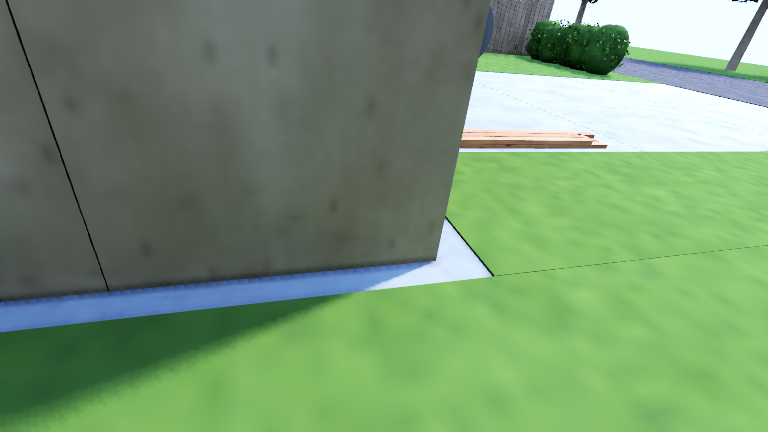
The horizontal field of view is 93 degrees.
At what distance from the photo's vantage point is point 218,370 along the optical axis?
102.3 centimetres

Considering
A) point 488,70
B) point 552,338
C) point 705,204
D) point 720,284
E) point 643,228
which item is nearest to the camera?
point 552,338

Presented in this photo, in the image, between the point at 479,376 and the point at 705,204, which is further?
the point at 705,204

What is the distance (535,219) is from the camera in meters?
2.009

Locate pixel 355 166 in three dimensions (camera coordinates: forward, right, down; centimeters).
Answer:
(126.9, -9.9, -17.1)

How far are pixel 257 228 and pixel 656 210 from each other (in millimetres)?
2356

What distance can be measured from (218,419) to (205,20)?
101.0 centimetres

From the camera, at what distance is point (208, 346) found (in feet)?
3.570

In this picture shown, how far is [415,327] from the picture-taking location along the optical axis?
1236mm

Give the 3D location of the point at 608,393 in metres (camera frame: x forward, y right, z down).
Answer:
(1.086, 0.665, 0.526)

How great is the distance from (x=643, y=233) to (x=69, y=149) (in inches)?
98.23

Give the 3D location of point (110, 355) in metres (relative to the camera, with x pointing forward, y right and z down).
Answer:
(1.030, -0.768, 0.392)

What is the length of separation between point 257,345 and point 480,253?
101.5cm

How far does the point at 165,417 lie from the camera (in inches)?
35.36

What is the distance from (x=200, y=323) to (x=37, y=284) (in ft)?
1.778

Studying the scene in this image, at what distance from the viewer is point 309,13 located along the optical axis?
39.46 inches

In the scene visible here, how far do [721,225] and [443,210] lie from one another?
190.9 centimetres

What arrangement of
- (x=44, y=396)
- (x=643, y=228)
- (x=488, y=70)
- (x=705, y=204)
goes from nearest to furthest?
1. (x=44, y=396)
2. (x=643, y=228)
3. (x=705, y=204)
4. (x=488, y=70)

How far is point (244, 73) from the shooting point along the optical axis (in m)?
1.032

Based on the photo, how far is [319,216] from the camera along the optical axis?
1.330 m

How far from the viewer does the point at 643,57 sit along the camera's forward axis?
61.962ft

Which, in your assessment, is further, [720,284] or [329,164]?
[720,284]
